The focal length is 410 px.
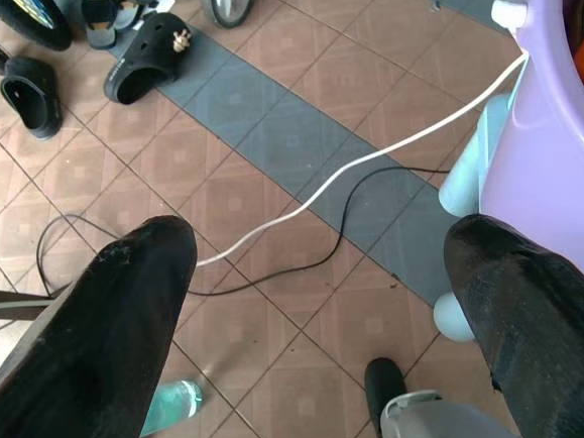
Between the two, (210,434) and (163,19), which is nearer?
(210,434)

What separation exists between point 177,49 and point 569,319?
1114 millimetres

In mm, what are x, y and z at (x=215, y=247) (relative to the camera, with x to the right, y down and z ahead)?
(-169, 63, 910)

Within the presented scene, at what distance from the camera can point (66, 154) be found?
3.528 ft

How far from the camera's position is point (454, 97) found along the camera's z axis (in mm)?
886

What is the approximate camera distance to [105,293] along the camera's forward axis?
6.5 cm

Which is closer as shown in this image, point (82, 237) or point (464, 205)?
point (464, 205)

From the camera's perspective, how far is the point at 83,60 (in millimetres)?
1153

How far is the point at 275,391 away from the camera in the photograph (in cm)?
79.6

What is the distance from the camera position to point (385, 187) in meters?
0.861

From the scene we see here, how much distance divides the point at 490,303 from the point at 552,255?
0.015 m

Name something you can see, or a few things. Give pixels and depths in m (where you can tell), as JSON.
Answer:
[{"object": "tiled floor", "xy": [274, 105], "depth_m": 0.975}, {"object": "cable", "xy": [363, 159]}]

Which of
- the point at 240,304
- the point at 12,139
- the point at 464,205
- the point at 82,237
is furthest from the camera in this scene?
the point at 12,139

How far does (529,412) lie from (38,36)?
1.259 m

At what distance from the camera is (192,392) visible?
0.802 meters

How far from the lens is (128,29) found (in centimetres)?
113.7

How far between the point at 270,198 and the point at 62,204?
1.789 feet

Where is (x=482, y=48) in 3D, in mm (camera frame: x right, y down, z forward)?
(425, -379, 901)
